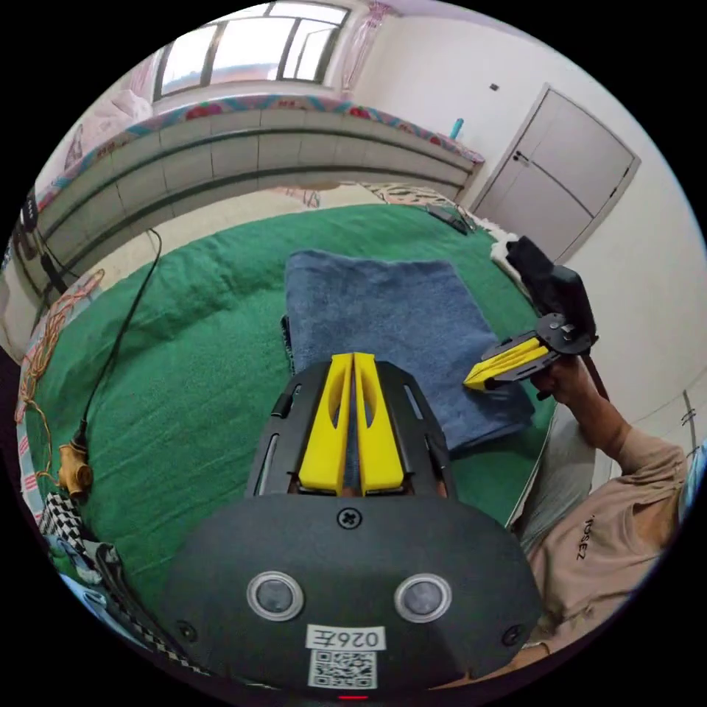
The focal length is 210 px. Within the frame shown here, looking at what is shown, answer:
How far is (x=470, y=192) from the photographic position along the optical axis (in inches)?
62.97

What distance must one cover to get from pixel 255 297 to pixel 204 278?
10.4 centimetres

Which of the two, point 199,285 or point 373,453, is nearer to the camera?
point 373,453

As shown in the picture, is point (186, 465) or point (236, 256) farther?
point (236, 256)

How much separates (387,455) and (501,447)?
360 mm

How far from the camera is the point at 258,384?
24.6cm

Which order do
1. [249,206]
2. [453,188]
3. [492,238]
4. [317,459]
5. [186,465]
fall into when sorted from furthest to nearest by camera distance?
[453,188] > [492,238] > [249,206] > [186,465] > [317,459]

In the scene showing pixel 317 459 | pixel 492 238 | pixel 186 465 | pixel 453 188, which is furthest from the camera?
pixel 453 188

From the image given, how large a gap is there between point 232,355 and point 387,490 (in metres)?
0.268

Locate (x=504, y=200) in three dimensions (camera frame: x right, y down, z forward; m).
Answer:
(1.561, -1.669, 1.434)

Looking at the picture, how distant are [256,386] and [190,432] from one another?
4.17 inches

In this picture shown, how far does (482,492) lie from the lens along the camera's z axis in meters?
0.258

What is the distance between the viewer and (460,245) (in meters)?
0.577

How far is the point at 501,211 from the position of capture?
5.027 feet

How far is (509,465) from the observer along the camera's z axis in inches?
11.37

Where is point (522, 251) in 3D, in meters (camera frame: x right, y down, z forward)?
(0.637, -0.415, 0.573)

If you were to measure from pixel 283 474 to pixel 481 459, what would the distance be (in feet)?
1.124

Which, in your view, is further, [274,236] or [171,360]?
[274,236]

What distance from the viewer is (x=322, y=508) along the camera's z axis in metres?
0.048

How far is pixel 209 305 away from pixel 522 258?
3.075 feet

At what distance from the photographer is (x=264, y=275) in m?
0.321

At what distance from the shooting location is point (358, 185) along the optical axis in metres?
0.614

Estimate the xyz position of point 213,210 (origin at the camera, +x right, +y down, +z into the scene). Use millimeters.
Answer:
(-377, -399, 387)
